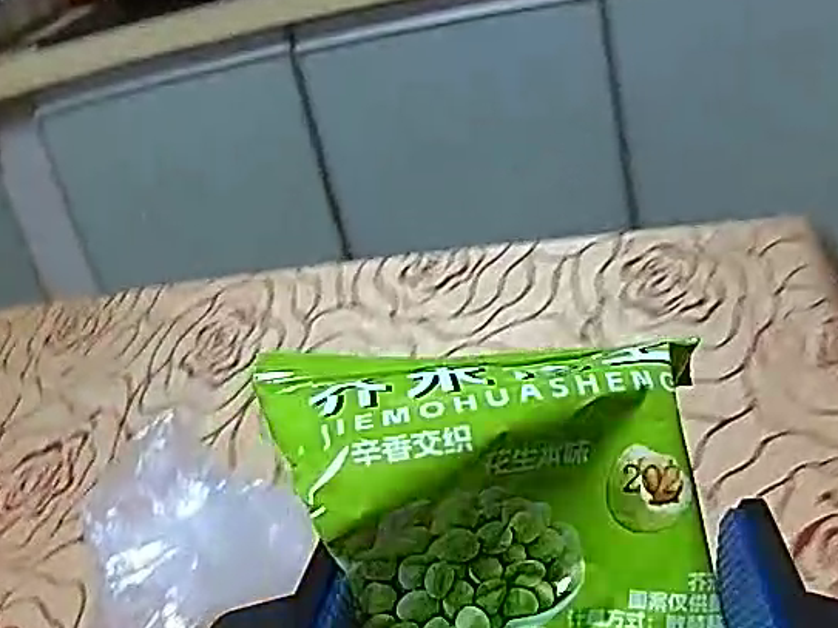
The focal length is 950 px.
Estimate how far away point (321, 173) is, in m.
1.137
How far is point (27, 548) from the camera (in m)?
0.399
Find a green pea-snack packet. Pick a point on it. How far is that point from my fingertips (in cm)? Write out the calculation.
Where the fingertips would meet: at (559, 560), depth ≈ 12.9 cm
Green pea-snack packet: at (494, 500), depth ≈ 11.0 cm
Ahead = object depth - fingertip depth = 11.0 - 12.9 = -1.9 cm
Right of the fingertips ≈ -0.8 cm
Down from the fingertips ≈ -1.3 cm
Straight-line distance = √(ahead² + right² + down²) = √((-1.9)² + (-0.8)² + (-1.3)²) = 2.4 cm
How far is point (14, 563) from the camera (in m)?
0.390
